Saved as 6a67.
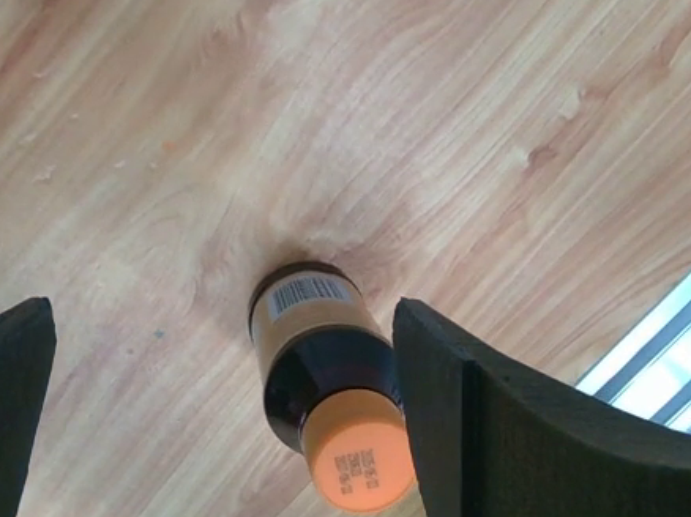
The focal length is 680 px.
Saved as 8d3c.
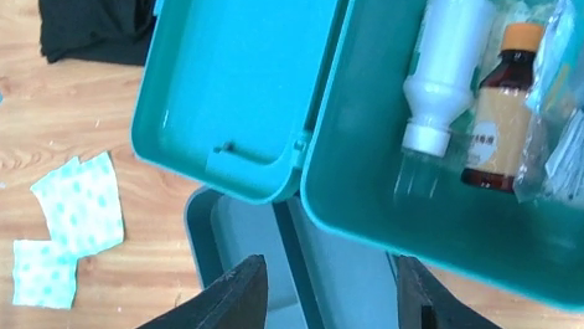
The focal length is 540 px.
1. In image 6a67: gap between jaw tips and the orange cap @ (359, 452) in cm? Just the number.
5.5
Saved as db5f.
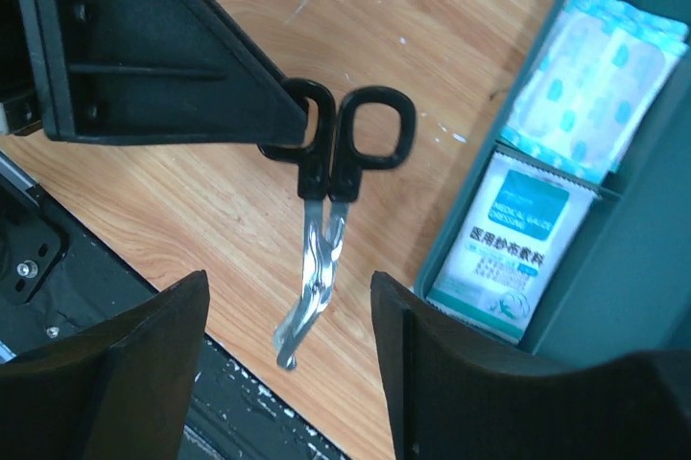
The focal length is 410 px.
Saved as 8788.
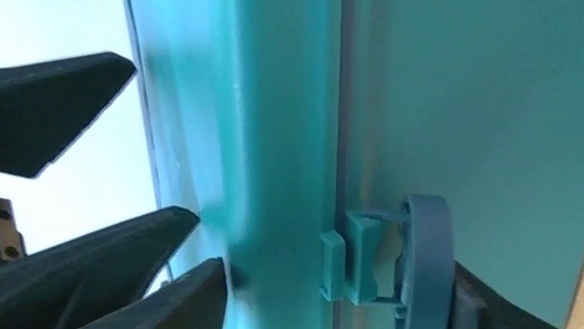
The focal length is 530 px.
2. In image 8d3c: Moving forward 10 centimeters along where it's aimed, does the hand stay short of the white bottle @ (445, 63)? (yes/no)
Yes.
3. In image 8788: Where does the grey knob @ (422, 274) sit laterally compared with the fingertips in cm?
2.2 to the right
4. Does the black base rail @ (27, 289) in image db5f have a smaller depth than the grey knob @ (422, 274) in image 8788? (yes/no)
No.
